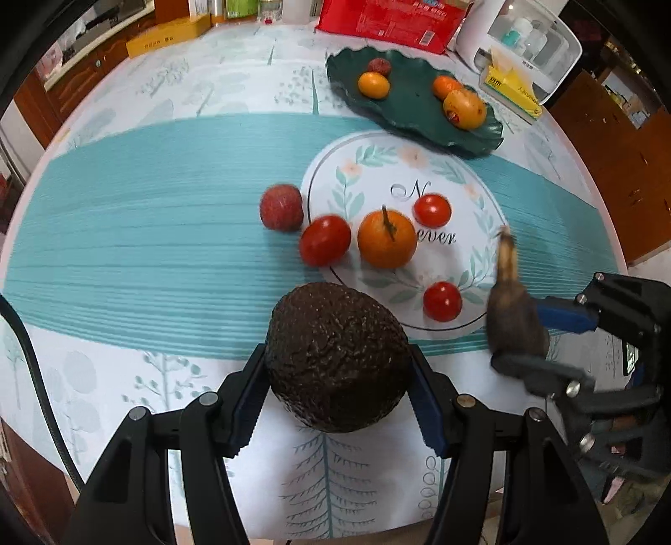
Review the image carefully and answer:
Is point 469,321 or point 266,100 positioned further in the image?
point 266,100

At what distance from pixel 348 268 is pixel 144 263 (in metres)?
0.148

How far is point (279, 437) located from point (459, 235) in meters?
0.203

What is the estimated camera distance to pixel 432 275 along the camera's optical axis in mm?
181

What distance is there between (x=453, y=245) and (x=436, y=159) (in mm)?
99

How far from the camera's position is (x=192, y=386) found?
13.4cm

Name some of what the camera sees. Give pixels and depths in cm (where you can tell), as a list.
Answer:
- red box (394, 16)
- green leaf-shaped plate (410, 112): 23.5 cm
- yellow box (167, 35)
- mandarin (386, 238): 14.8 cm
- red lychee (281, 207): 15.1 cm
- white rack (532, 46)

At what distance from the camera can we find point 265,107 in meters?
0.212

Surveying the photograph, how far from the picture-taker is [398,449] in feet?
0.463

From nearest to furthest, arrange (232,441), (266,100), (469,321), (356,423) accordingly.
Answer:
(232,441) → (356,423) → (469,321) → (266,100)

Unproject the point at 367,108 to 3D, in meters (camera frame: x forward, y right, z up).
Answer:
(0.233, 0.037, 0.192)

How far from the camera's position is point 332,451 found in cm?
13.5

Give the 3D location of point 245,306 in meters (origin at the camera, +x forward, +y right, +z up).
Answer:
(0.154, -0.055, -0.014)

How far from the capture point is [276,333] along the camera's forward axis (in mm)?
94

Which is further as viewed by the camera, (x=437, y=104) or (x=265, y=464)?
(x=437, y=104)

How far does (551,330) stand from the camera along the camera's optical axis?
0.617 ft

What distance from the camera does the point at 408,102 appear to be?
0.242m

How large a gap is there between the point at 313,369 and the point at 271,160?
0.175 meters
